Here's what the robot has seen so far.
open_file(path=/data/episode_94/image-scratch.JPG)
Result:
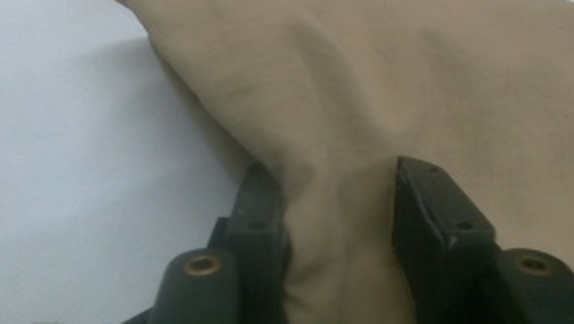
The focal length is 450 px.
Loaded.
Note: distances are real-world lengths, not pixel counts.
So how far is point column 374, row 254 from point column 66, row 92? about 8.8 cm
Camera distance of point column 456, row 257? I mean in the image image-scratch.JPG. about 6.5 cm
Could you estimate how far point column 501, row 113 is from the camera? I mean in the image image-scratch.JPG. about 10.0 cm
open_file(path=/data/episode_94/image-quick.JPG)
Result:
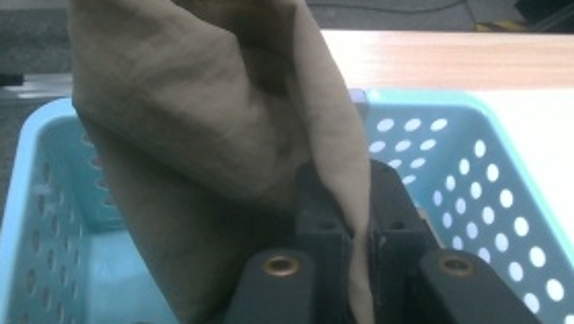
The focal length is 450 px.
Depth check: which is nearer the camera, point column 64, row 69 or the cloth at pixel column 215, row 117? the cloth at pixel column 215, row 117
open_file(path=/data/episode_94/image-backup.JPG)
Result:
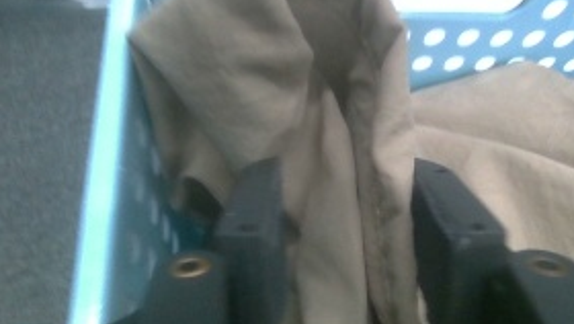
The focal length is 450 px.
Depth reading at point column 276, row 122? about 9.8 cm
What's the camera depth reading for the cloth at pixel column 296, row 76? about 9.8 cm
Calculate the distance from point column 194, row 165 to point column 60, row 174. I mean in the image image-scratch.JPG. about 3.1 cm
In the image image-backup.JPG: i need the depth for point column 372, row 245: about 9.8 cm
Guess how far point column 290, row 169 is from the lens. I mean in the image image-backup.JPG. about 10.4 cm
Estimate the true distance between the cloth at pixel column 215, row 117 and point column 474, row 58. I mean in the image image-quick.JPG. about 38.6 cm
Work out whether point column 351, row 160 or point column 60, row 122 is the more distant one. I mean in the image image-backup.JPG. point column 60, row 122
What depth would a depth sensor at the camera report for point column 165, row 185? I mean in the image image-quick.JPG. about 12.1 cm
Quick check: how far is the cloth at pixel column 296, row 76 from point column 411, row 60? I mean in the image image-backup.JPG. about 11.1 cm
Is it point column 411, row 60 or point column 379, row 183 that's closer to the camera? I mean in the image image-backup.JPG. point column 379, row 183
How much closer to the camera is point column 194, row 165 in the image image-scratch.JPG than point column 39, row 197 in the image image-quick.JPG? 5.6 cm
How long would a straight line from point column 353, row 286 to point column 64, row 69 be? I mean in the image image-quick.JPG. about 128.4 cm
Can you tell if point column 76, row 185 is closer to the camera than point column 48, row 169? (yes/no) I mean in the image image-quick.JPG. no
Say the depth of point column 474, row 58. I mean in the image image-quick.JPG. about 42.1 cm
